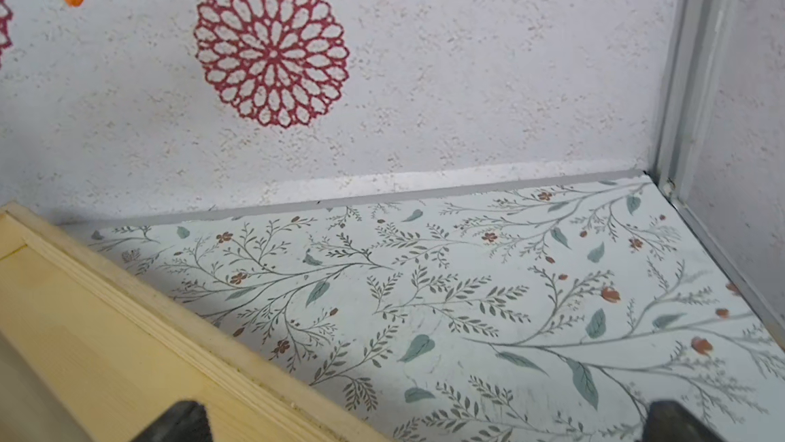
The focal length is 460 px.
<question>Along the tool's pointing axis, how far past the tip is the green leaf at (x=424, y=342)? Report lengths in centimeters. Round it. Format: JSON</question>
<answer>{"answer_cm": 22}</answer>
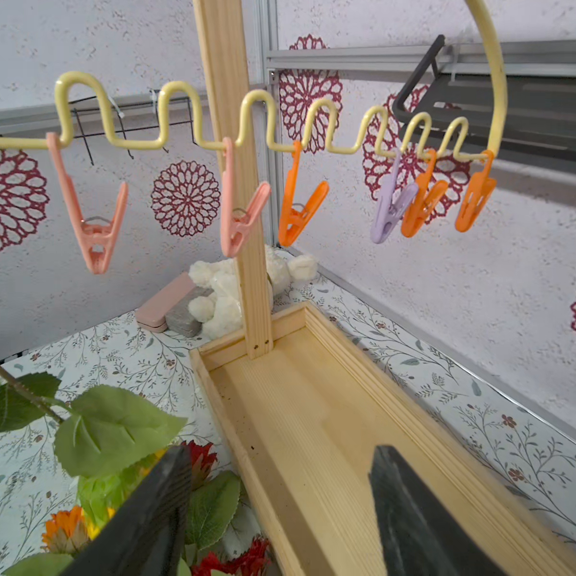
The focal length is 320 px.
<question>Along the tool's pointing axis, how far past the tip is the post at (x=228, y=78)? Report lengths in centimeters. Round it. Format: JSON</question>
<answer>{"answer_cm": 31}</answer>
